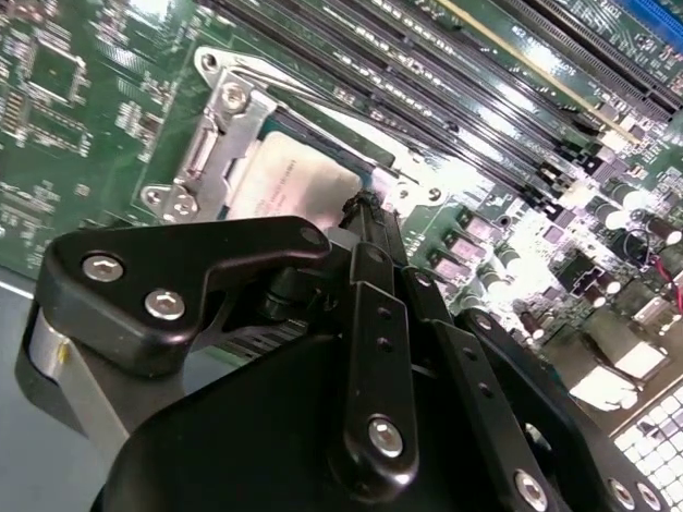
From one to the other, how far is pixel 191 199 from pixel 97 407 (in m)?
0.109

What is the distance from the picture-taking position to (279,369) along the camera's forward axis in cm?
7.7

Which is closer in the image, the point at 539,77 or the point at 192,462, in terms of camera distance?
the point at 192,462

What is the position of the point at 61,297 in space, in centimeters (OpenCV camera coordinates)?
(-4.5, 0.7, 6.8)

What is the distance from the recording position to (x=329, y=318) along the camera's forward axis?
0.345 ft

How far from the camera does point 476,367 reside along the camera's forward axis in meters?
0.092

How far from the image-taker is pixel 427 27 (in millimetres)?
142

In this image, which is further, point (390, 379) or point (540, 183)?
point (540, 183)

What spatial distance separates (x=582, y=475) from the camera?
0.085m

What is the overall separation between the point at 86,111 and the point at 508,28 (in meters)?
0.151

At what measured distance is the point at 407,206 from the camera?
168 millimetres

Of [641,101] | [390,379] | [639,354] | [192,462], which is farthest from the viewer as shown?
[639,354]

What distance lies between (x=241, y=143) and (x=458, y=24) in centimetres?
8.4

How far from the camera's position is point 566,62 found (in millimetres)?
148

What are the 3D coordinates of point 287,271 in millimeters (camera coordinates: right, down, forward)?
(-13, 4, 107)

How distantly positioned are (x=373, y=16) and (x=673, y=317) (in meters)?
0.173

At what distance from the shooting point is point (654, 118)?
15.4 cm

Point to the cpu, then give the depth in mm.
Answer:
(281, 186), 161 mm
